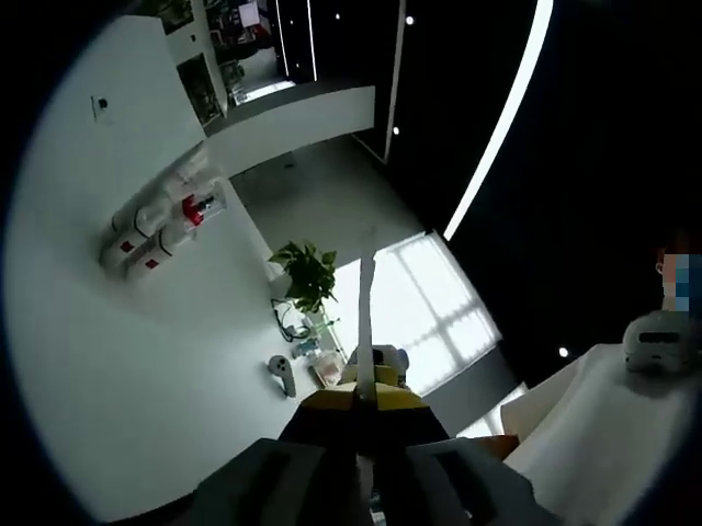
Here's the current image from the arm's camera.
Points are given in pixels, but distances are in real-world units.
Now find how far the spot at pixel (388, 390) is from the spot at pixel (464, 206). 2.33 m
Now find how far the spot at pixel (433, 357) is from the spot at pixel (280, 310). 1.96 m
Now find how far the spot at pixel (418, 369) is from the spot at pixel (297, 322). 1.65 m
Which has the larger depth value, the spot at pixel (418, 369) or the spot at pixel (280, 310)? The spot at pixel (418, 369)
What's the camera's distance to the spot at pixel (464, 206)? 2.05 m
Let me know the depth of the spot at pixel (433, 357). 2.42 m
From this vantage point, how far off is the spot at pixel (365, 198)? 3.07 m
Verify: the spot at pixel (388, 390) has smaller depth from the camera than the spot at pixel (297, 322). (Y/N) Y
